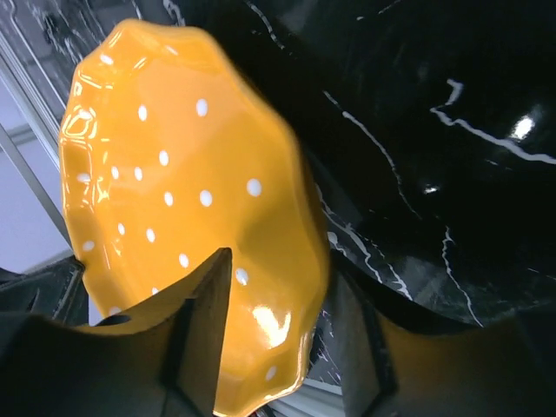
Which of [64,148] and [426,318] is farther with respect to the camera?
[64,148]

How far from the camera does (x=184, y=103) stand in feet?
0.49

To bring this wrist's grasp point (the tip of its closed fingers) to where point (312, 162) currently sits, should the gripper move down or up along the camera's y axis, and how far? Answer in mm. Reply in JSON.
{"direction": "up", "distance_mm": 40}

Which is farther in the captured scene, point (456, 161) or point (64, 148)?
point (64, 148)

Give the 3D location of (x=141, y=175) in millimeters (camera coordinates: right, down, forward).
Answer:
(-81, -21, 195)

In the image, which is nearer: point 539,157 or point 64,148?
point 539,157

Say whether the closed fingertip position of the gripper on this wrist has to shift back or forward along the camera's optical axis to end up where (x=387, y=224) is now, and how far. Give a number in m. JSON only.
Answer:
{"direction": "back", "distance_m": 0.022}

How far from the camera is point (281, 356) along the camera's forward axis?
14.6 cm

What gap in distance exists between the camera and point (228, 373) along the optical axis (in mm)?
175

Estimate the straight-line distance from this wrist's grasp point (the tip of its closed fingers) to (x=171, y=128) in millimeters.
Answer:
80

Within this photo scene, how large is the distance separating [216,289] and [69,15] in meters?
0.30

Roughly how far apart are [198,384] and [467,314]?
9.3cm

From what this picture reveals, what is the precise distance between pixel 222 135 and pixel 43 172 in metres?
0.91

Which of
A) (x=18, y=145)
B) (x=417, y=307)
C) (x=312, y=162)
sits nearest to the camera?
(x=417, y=307)

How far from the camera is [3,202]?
79.2cm

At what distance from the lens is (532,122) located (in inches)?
2.98

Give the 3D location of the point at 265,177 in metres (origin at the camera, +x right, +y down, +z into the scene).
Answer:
(-0.006, -0.013, 0.129)

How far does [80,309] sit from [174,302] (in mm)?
207

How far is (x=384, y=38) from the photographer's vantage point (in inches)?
3.60

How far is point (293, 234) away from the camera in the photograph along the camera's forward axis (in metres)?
0.13

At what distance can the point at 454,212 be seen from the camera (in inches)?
4.04

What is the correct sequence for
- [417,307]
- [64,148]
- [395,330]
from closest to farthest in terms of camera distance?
1. [395,330]
2. [417,307]
3. [64,148]

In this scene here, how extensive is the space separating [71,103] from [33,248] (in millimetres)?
762

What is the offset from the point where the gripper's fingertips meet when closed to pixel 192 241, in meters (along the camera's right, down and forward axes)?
(-0.045, -0.004, 0.029)

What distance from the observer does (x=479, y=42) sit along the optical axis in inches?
2.98

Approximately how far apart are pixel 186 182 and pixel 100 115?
81mm

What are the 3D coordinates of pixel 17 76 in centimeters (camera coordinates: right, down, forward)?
(-51.7, -26.5, 65.9)
